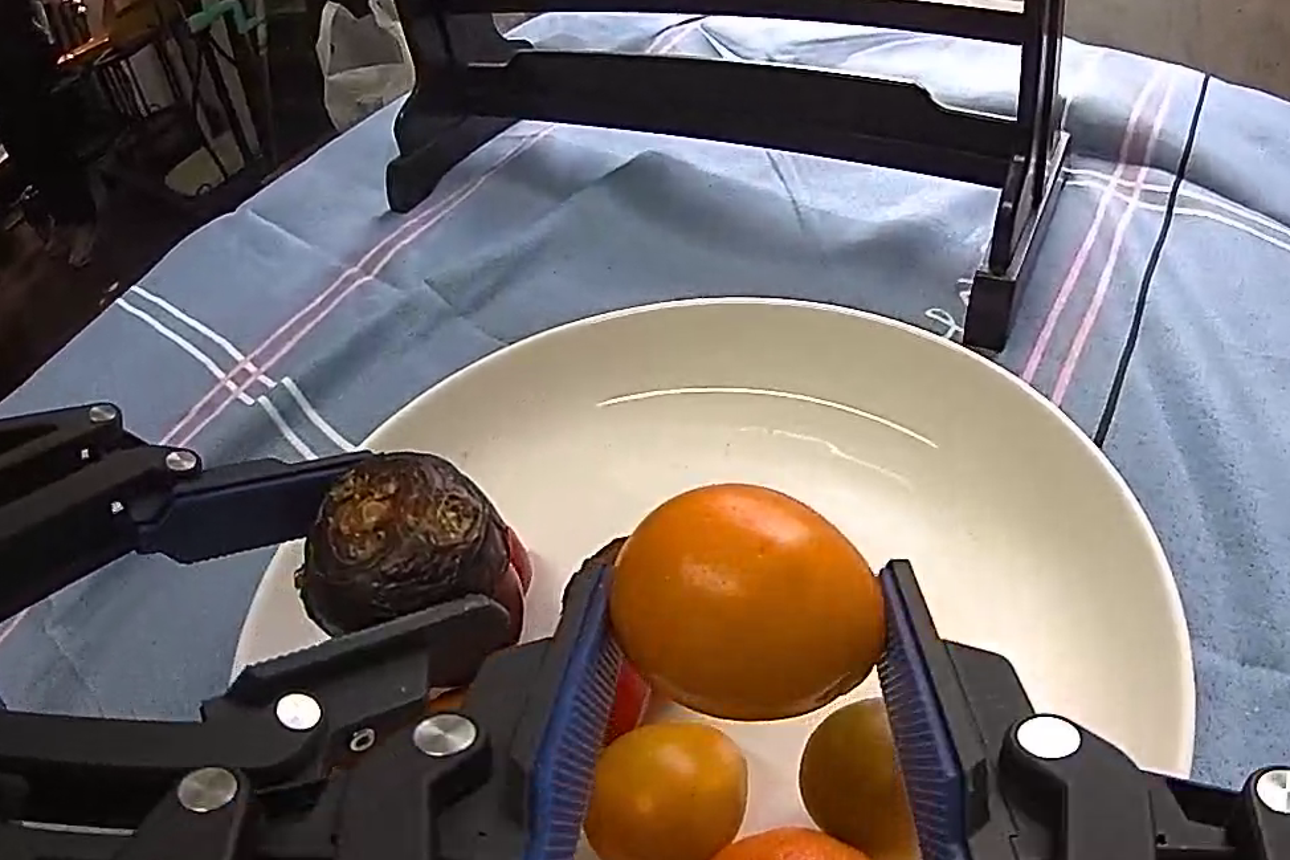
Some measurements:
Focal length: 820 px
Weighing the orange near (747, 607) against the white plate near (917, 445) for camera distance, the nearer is the orange.
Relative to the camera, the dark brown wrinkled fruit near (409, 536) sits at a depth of 14.2 centimetres.
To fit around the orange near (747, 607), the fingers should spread 3.3 centimetres.
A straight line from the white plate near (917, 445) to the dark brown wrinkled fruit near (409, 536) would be 15.7 centimetres long.
